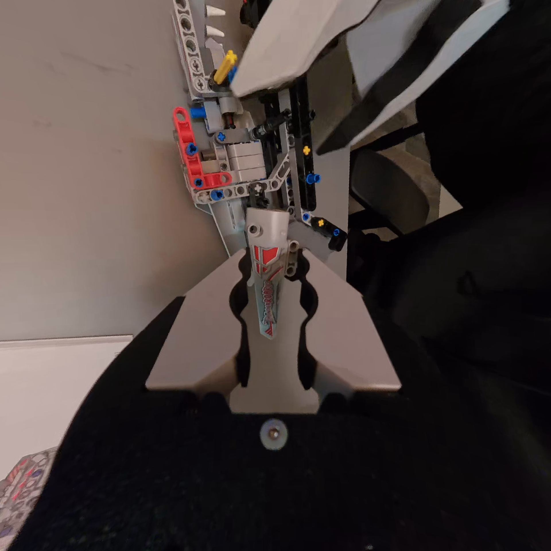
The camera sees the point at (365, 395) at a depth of 2.4 in.
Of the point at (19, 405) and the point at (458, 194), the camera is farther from the point at (458, 194).
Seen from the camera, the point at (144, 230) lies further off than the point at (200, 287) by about 1.7 in.
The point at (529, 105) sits 8.6 in from the camera.
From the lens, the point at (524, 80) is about 8.2 in away.
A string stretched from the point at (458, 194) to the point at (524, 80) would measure 5.0 in.
